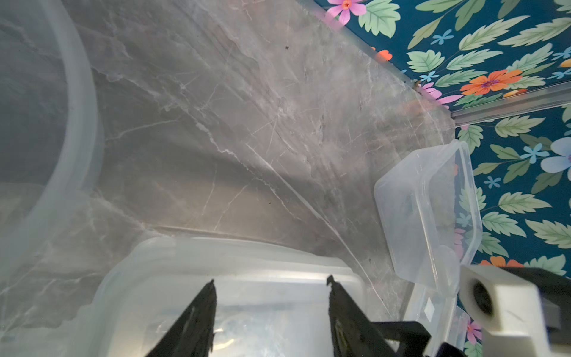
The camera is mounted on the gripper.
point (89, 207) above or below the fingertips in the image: Above.
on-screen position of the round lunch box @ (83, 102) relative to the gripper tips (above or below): Above.
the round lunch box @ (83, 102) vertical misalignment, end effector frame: 7.2 centimeters up.
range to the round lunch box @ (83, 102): 12.9 centimeters.
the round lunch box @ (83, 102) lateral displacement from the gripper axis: 12.4 centimeters left.
